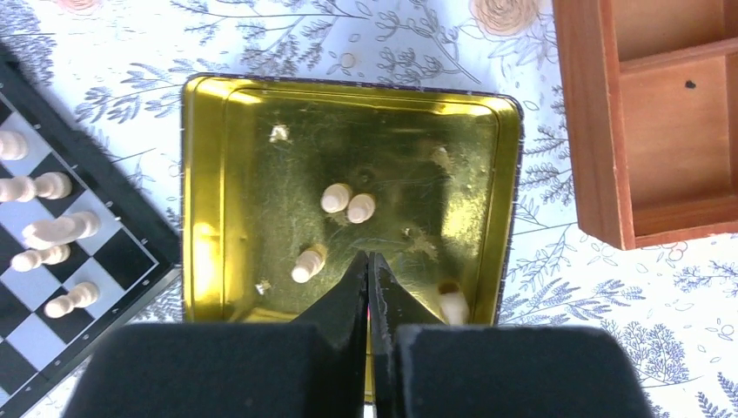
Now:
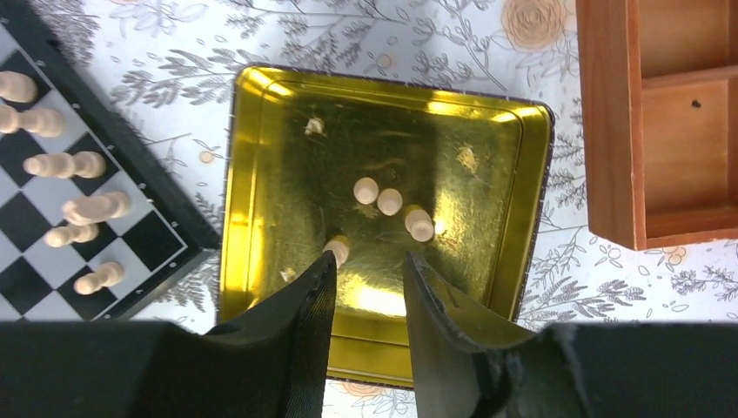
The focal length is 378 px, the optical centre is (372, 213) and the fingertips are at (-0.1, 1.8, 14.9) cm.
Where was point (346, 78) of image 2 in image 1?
[298, 82]
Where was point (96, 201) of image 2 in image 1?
[58, 223]
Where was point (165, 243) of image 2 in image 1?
[137, 261]
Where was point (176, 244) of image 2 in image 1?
[147, 261]
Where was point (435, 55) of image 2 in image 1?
[401, 50]
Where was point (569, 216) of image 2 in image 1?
[556, 213]
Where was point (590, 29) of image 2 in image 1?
[565, 10]
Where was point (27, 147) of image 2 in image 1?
out of view
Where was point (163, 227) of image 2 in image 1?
[133, 245]
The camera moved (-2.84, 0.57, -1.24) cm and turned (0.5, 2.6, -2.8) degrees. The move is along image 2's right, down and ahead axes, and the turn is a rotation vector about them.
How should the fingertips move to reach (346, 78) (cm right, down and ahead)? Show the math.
Match in image 1: (298, 82)
Lens distortion: small
Corrected for the turn = (298, 82) rotated by (-0.5, -2.6, 2.8) degrees = (287, 81)
Parallax in x = 287 − 346 = -59 px
Pixels from centre = 287 − 372 = -85 px
Depth = (focal length × move right − pixels from centre × move ahead) / parallax = (378 × (-2.84) − (-85) × (-1.24)) / (-59) = (-1073.52 − 105.4) / (-59) = -1178.92 / (-59) = 20.0 cm
Right of the camera = (x − centre x) × depth / focal length = (346 − 372) × 20.0 / 378 = -1.4 cm
Down from the camera = (y − centre y) × depth / focal length = (78 − 213) × 20.0 / 378 = -7.1 cm
From the fingertips = (right, down, depth) − fingertips = (-1.4, -7.1, 20.0) − (-0.1, 1.8, 14.9) = (-1.3, -8.9, 5.1) cm
Between the fingers? no
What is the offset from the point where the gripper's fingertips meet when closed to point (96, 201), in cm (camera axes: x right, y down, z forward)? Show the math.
Match in image 1: (58, 223)
Lens distortion: small
Corrected for the turn = (58, 223) rotated by (-0.5, -2.6, 2.8) degrees = (28, 210)
Parallax in x = 28 − 96 = -68 px
Pixels from centre = 28 − 372 = -344 px
Depth = (focal length × move right − pixels from centre × move ahead) / parallax = (378 × (-2.84) − (-344) × (-1.24)) / (-68) = (-1073.52 − 426.56) / (-68) = -1500.08 / (-68) = 22.1 cm
Right of the camera ≈ -16.4 cm
Down from the camera ≈ -0.7 cm
From the fingertips = (right, down, depth) − fingertips = (-16.4, -0.7, 22.1) − (-0.1, 1.8, 14.9) = (-16.3, -2.5, 7.2) cm
Between the fingers? no
